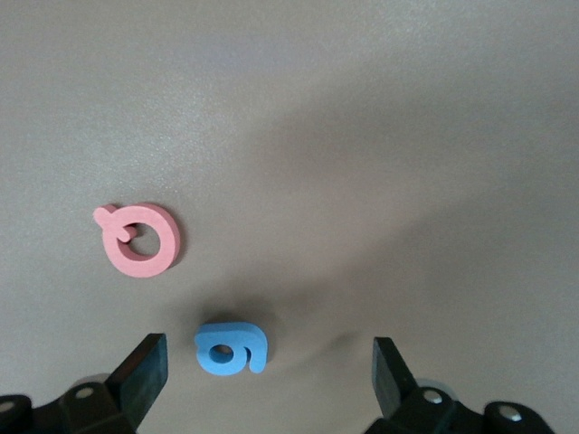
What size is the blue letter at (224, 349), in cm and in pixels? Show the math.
Physical size: about 3.4 cm
Edge pixels: (196, 351), (268, 346)
Apparent size = sqrt((268 - 196)^2 + (351 - 346)^2) = 72 px
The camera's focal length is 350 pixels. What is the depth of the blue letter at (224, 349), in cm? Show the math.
Depth = focal length * physical size / apparent size = 350 * 3.4 / 72 = 16.5 cm
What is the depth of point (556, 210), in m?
0.153
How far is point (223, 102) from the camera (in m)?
0.145
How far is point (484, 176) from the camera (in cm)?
15.0
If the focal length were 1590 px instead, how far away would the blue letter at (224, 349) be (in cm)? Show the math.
Depth = focal length * physical size / apparent size = 1590 * 3.4 / 72 = 75.1 cm
